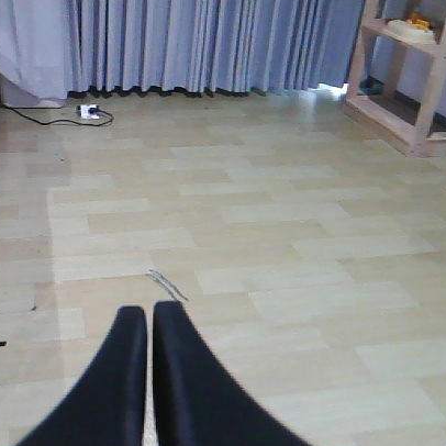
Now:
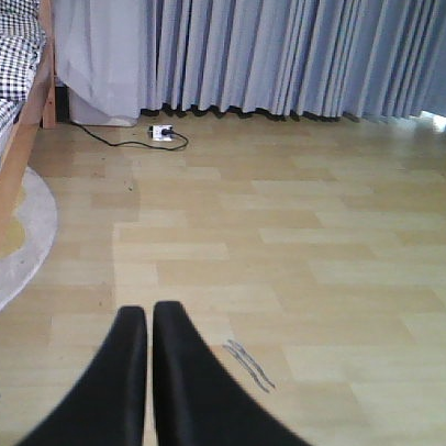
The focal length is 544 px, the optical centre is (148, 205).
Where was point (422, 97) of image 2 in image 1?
[317, 71]
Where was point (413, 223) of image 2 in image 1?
[306, 173]
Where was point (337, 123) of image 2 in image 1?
[247, 97]
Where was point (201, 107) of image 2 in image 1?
[124, 87]
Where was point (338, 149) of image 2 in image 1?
[246, 119]
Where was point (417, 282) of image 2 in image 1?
[307, 217]
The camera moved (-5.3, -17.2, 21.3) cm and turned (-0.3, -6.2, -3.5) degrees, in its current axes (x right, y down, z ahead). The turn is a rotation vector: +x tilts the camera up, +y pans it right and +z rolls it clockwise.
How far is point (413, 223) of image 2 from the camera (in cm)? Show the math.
In image 1: (306, 173)
Lens distortion: small
With the camera's turn undone = (306, 173) rotated by (0.3, 6.2, 3.5) degrees = (374, 181)
Disparity in y = 181 - 223 = -42 px
Pixels from centre = 181 - 205 = -24 px
Depth = (focal length × move down - pixels from centre × move ahead) / disparity = (544 × (-17.2) - (-24) × 21.3) / (-42) = (-9356.8 - (-511.2)) / (-42) = -8845.6 / (-42) = 210.6 cm
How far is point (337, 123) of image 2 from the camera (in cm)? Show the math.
In image 1: (247, 97)
Lens distortion: small
With the camera's turn undone = (247, 97) rotated by (0.3, 6.2, 3.5) degrees = (316, 99)
Disparity in y = 99 - 123 = -24 px
Pixels from centre = 99 - 205 = -106 px
Depth = (focal length × move down - pixels from centre × move ahead) / disparity = (544 × (-17.2) - (-106) × 21.3) / (-24) = (-9356.8 - (-2257.8)) / (-24) = -7099 / (-24) = 295.8 cm
